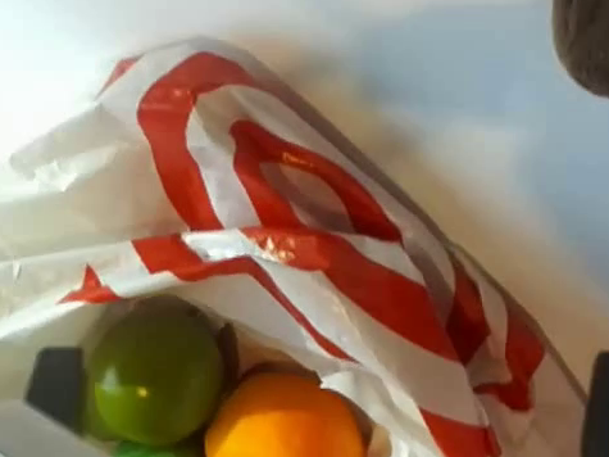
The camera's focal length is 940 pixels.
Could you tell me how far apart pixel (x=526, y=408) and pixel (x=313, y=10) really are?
Close to 18.3 cm.

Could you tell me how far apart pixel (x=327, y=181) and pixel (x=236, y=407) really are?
Close to 11.7 cm.

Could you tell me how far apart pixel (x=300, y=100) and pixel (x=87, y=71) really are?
Close to 10.6 cm.

